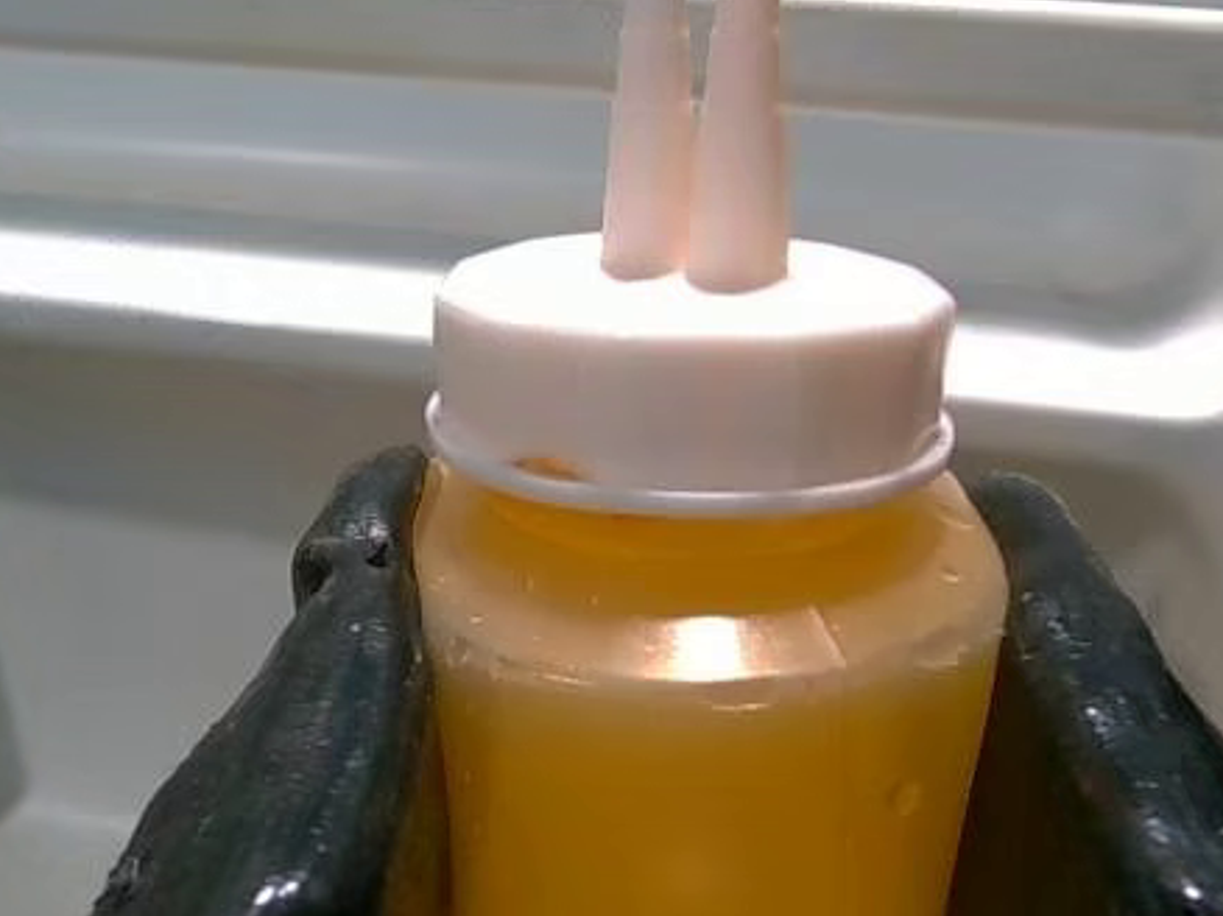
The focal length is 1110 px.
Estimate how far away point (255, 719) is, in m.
0.064
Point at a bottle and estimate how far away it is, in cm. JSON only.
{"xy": [716, 579], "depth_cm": 6.4}
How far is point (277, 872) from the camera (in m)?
0.056
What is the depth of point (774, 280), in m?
0.066
